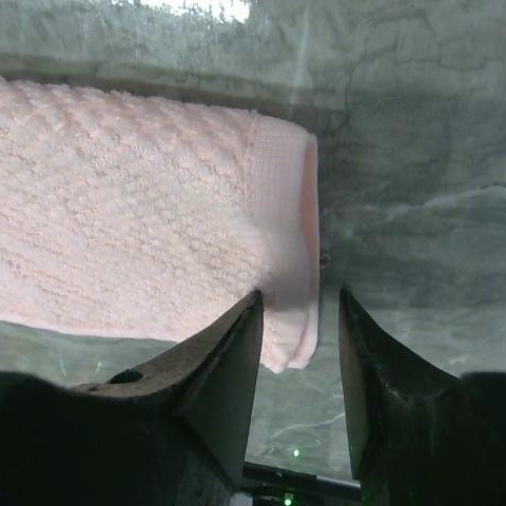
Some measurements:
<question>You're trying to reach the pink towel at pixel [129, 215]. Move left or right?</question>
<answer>left</answer>
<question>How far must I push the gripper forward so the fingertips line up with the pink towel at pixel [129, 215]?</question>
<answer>around 0.007 metres</answer>
